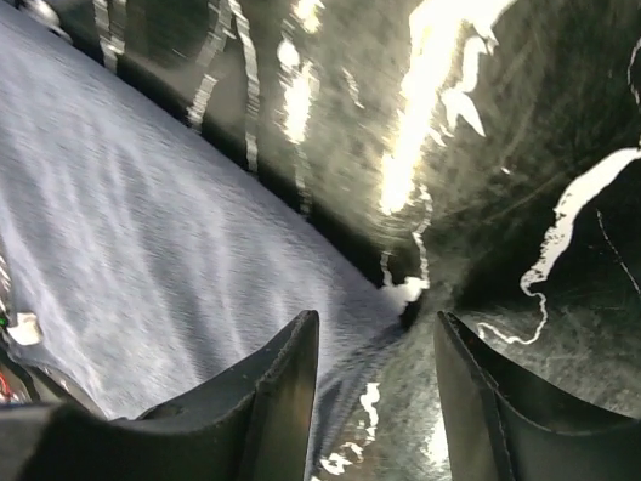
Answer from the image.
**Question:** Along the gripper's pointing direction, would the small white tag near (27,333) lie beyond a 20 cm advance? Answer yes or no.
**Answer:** no

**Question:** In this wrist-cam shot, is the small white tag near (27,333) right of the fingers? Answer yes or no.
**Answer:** no

